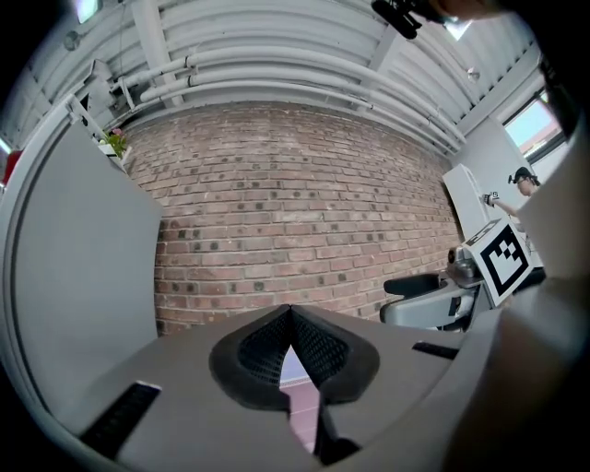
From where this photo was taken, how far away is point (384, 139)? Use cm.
101.2 cm

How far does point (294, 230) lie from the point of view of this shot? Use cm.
62.3 cm

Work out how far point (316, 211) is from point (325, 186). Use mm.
167 mm

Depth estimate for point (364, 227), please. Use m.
0.692 m

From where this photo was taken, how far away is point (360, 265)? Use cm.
63.1 cm

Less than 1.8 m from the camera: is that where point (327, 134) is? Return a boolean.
true

